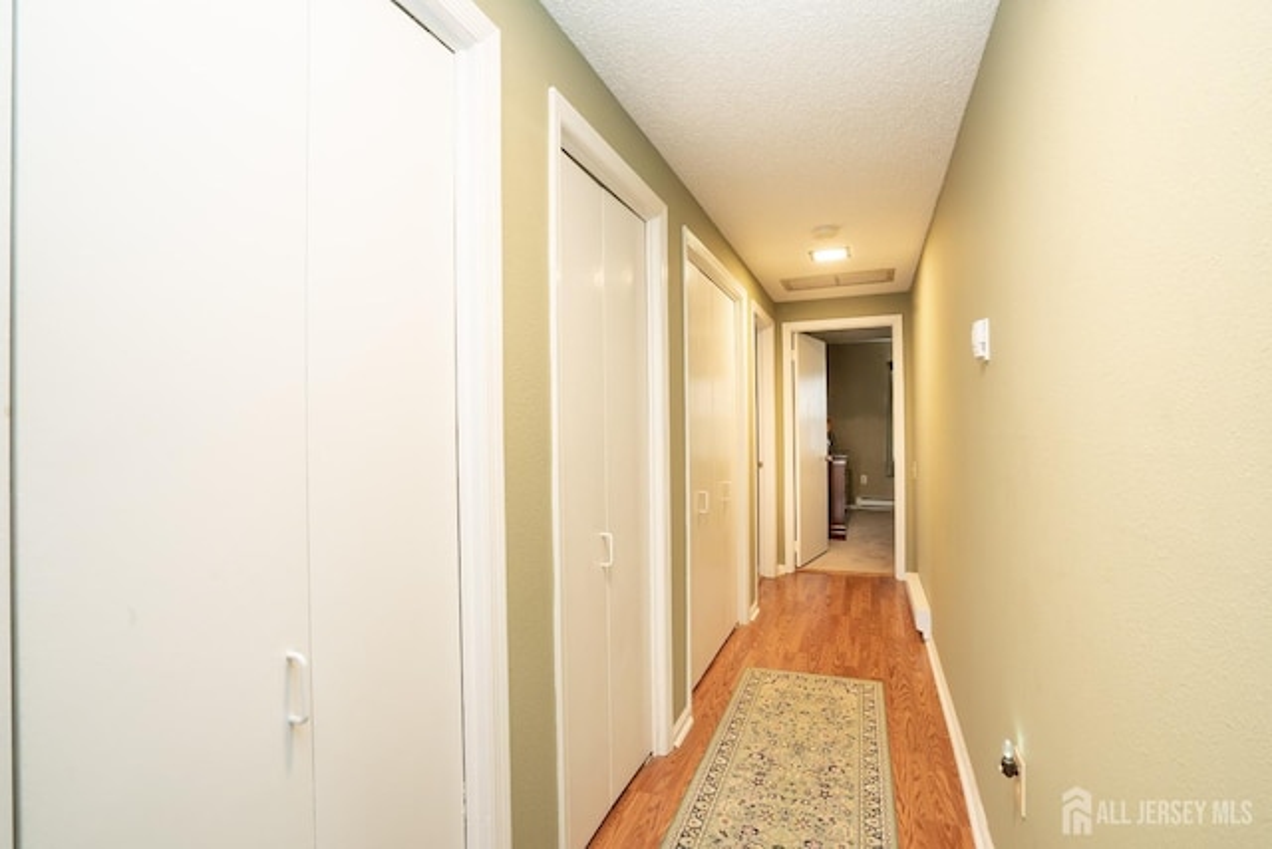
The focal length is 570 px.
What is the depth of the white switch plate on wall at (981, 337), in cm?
178.4
